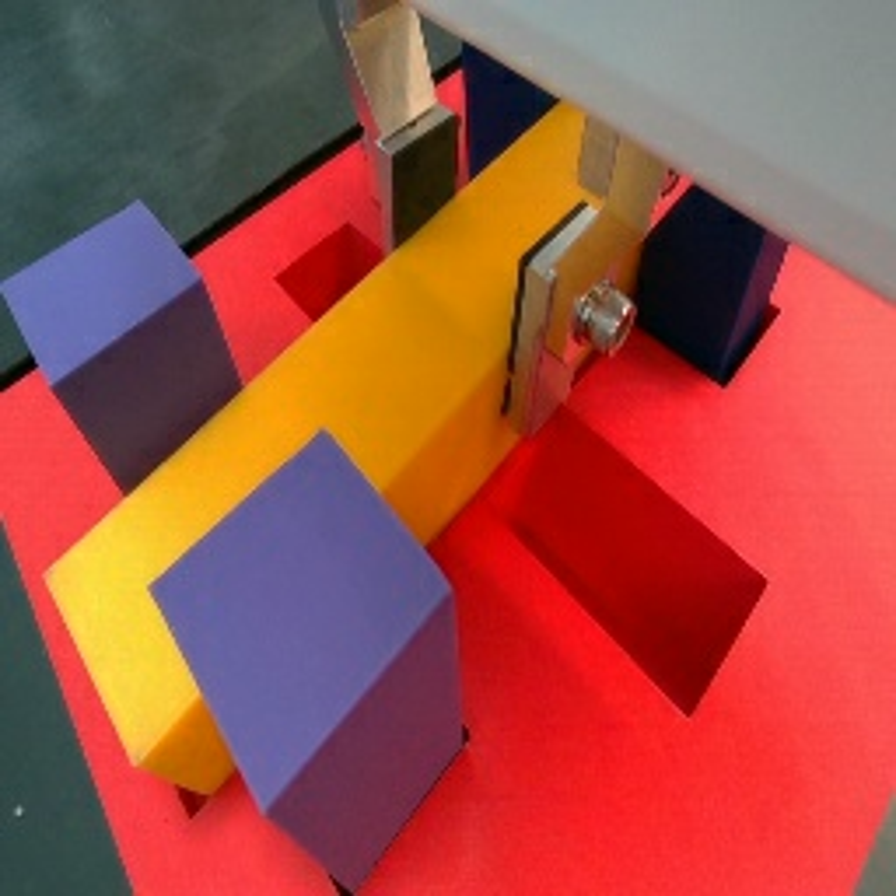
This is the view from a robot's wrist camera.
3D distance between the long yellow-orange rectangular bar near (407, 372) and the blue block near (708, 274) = 3.3 inches.
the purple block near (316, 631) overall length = 2.1 inches.
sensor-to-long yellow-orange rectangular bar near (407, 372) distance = 4.7 inches.
